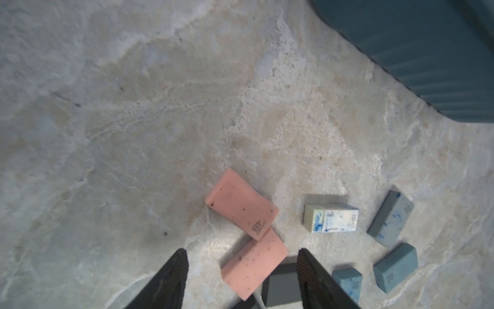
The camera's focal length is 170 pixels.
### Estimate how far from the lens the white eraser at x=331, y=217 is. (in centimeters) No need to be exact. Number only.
13

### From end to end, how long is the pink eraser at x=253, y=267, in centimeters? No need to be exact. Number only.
4

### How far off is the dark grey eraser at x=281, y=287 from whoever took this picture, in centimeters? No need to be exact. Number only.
13

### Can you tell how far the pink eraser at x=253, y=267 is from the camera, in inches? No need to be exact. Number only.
5

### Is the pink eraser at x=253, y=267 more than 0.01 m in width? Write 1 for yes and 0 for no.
1

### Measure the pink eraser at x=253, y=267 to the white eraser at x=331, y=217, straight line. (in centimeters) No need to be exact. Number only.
7

